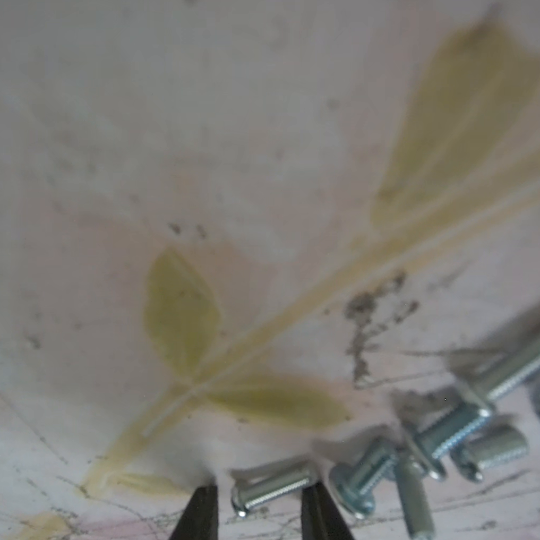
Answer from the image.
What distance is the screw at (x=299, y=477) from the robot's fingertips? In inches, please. about 0.6 in
